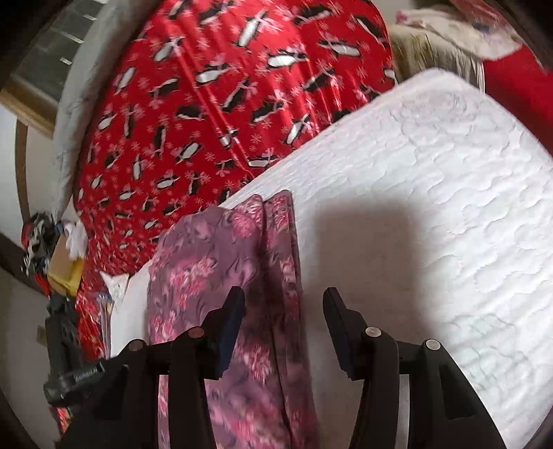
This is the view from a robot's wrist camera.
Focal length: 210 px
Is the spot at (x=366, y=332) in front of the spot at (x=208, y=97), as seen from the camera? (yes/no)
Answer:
yes
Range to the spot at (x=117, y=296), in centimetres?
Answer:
59.4cm
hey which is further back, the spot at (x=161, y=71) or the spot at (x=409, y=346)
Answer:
the spot at (x=161, y=71)
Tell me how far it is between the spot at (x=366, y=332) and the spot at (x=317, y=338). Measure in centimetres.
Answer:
6.2cm
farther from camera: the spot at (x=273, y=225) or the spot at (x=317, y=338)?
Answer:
the spot at (x=273, y=225)
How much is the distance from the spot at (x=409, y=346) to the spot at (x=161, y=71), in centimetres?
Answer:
36.4cm
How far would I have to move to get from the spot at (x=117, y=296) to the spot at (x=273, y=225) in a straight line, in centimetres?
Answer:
75.2cm
